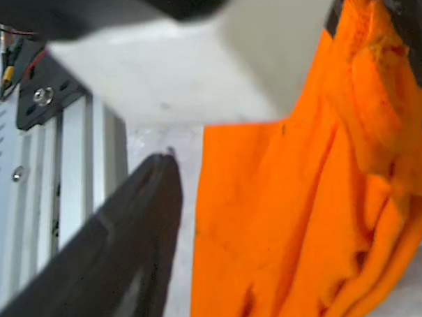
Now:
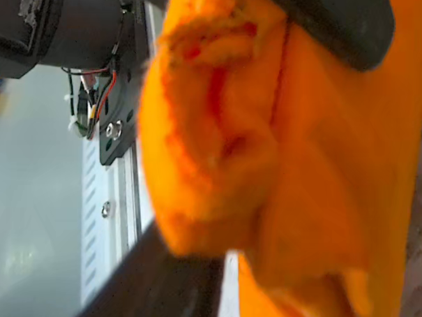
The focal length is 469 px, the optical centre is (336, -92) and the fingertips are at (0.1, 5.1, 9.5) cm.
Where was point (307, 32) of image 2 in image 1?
[408, 58]
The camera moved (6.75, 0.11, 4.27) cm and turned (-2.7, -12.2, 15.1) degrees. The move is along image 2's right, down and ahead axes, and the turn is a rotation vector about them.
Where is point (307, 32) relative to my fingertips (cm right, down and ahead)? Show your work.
Match in image 1: (408, 58)
Lens distortion: small
With the camera's turn undone = (408, 58) rotated by (2.7, 12.2, -15.1) degrees = (549, 5)
Parallax in x = 549 - 307 = 242 px
Pixels from centre = 549 - 336 = 213 px
Depth = (focal length × move right - pixels from centre × move ahead) / parallax = (469 × 6.75 - 213 × 4.27) / 242 = (3165.75 - 909.51) / 242 = 2256.24 / 242 = 9.3 cm
Right of the camera ≈ -0.6 cm
Down from the camera ≈ 2.3 cm
From the fingertips = (right, down, depth) - fingertips = (-0.6, 2.3, 9.3) - (0.1, 5.1, 9.5) = (-0.7, -2.8, -0.2) cm
Would closing now pinch that exact spot? no
